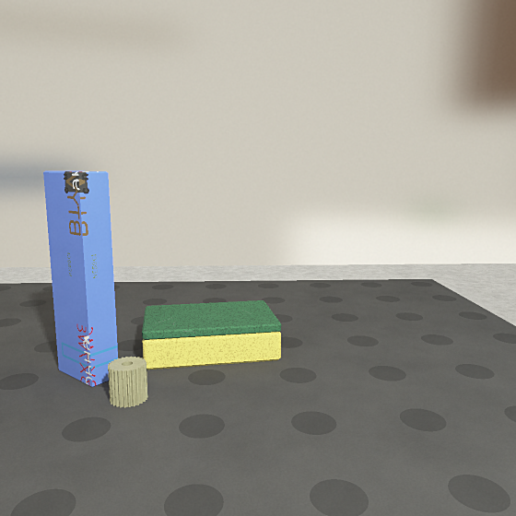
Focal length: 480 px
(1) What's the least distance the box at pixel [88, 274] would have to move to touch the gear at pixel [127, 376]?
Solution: about 1.8 cm
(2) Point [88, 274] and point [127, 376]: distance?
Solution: about 6.5 cm
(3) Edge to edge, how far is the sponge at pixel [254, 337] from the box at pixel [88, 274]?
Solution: about 1.8 cm
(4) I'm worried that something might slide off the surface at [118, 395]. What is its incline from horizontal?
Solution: about 89 degrees
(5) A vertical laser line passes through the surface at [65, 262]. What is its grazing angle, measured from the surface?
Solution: about 0 degrees
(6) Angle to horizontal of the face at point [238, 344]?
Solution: about 90 degrees
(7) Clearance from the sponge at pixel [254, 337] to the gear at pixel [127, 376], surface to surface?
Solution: about 2.8 cm
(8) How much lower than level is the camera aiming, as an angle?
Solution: about 11 degrees
